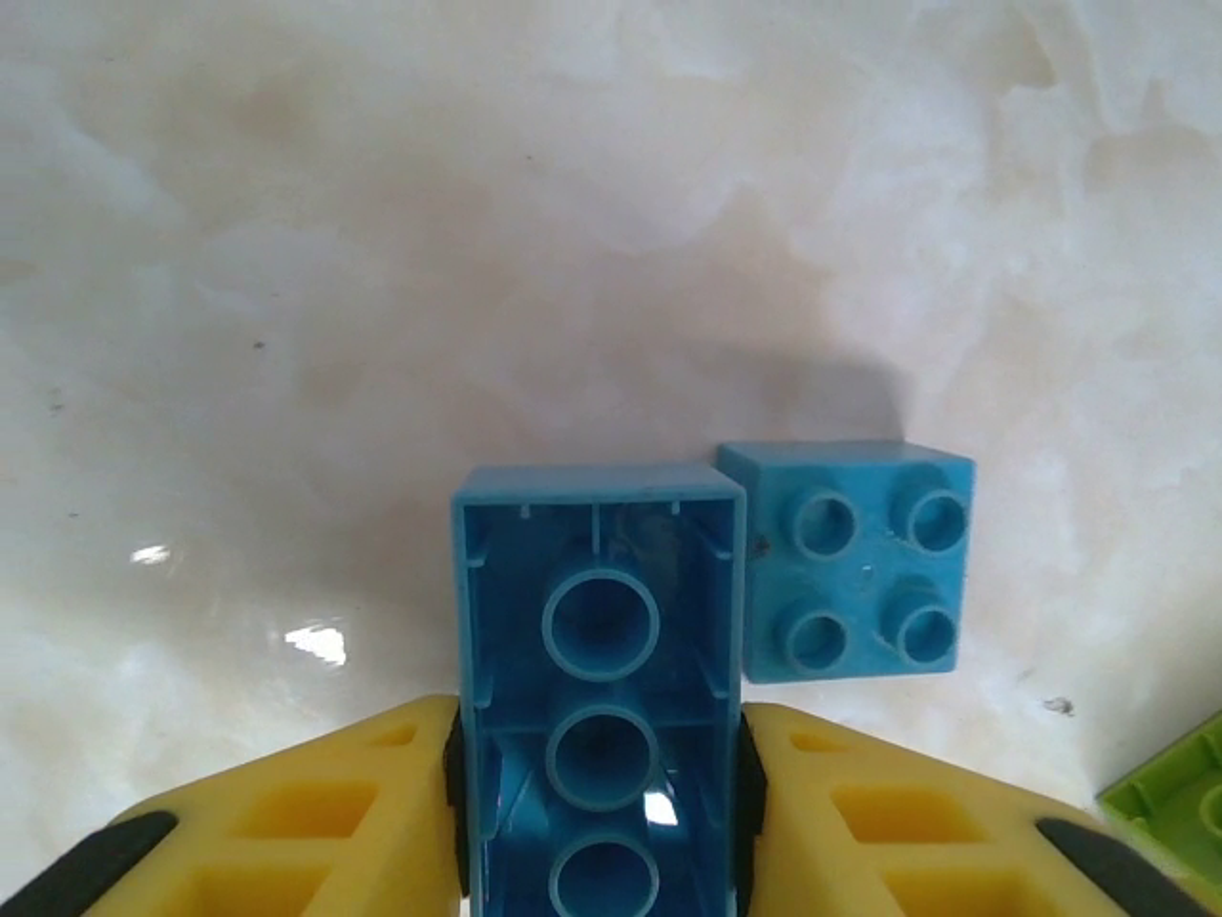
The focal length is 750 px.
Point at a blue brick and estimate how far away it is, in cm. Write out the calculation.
Pixel: (596, 574)
Edges: (463, 690), (737, 690)
Size in the image = 737 - 463 = 274 px
Physical size: about 3.0 cm
Distance = focal length * physical size / size in the image = 750 * 3.0 / 274 = 8.2 cm
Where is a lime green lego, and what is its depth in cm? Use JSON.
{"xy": [1169, 801], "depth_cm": 13.6}
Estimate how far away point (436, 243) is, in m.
0.107
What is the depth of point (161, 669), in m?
0.112
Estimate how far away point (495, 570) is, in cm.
8.7
